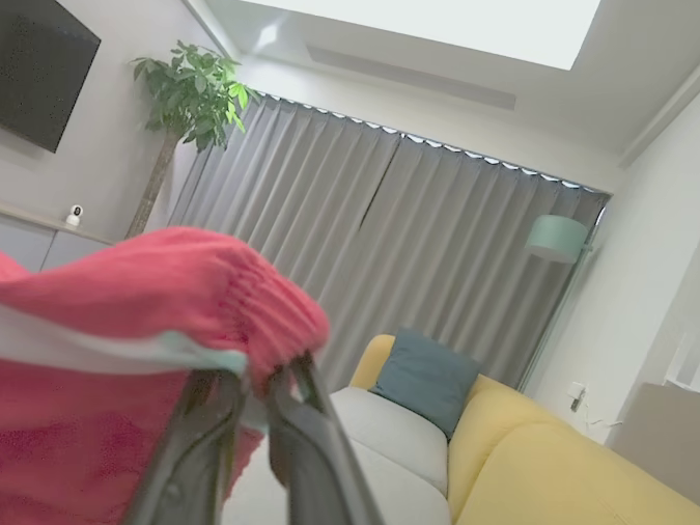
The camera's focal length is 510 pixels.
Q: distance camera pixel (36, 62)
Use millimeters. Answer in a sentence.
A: Seen from the camera, pixel (36, 62) lies at a depth of 2469 mm.
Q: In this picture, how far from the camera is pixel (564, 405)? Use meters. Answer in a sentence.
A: The distance from the camera to pixel (564, 405) is 2.390 m.
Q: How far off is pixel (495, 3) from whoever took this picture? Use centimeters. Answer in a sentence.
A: In camera coordinates, pixel (495, 3) has a depth of 273.3 cm.
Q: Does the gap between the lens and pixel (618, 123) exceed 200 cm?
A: Yes.
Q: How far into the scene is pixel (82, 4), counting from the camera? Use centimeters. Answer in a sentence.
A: The estimated depth of pixel (82, 4) from the camera is 272.7 cm.
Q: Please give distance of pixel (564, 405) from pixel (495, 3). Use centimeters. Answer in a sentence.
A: The Euclidean distance from pixel (564, 405) to pixel (495, 3) measures 192.9 cm.
